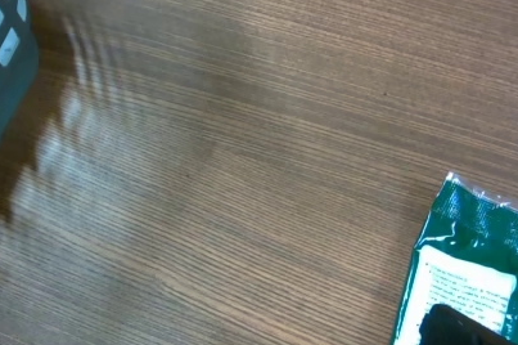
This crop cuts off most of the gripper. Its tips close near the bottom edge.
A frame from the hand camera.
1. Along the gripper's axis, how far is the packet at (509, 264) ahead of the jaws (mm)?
120 mm.
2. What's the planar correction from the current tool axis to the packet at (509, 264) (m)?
Move 0.173 m to the right and 0.072 m down.
